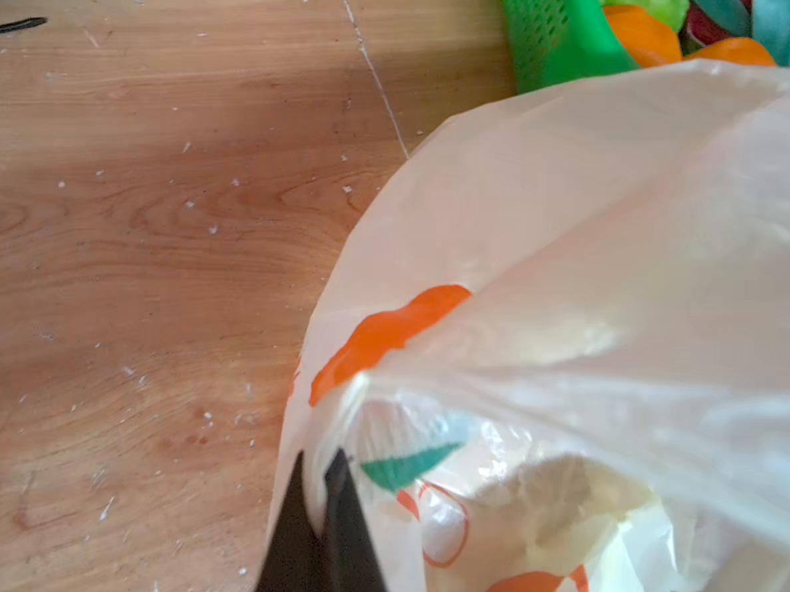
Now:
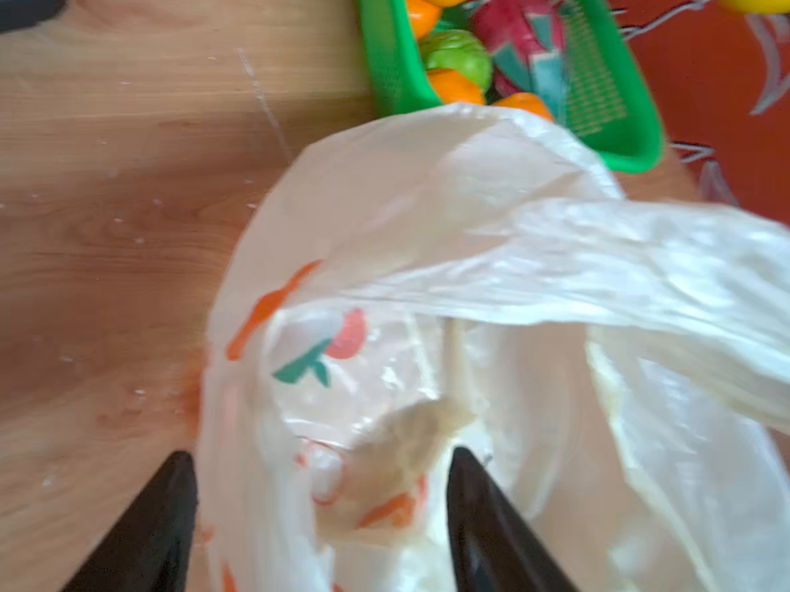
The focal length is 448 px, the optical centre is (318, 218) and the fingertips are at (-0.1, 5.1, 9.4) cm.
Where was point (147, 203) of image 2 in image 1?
[224, 183]
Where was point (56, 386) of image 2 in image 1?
[117, 401]
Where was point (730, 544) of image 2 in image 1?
out of view
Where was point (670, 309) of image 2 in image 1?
out of view
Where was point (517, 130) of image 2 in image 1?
out of view
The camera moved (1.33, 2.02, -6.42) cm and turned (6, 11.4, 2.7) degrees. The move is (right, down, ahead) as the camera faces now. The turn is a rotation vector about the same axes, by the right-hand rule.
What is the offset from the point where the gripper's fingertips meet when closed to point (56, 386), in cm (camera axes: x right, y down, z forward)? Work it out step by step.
In image 1: (117, 401)
Lens distortion: small
Without the rotation = (117, 401) rotated by (-6, -11.4, -2.7) degrees = (-6, 499)
Disparity in y = 499 - 386 = 113 px
Pixels from centre = 499 - 218 = 281 px
Depth = (focal length × move down - pixels from centre × move ahead) / disparity = (448 × 2.02 - 281 × (-6.42)) / 113 = (904.96 - (-1804.02)) / 113 = 2708.98 / 113 = 24.0 cm
Right of the camera ≈ -14.2 cm
Down from the camera ≈ 8.4 cm
Offset = (right, down, depth) - fingertips = (-14.2, 8.4, 24.0) - (-0.1, 5.1, 9.4) = (-14.1, 3.3, 14.6) cm
Is that point where the fingertips would close? no
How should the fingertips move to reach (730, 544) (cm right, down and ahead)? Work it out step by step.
In image 1: out of view, so can't triangulate
Depth ≈ 22.2 cm
Right of the camera ≈ 20.5 cm
Down from the camera ≈ 15.3 cm
Offset = (right, down, depth) - fingertips = (20.5, 15.3, 22.2) - (-0.1, 5.1, 9.4) = (20.6, 10.2, 12.8) cm
Is that point where the fingertips would close? no
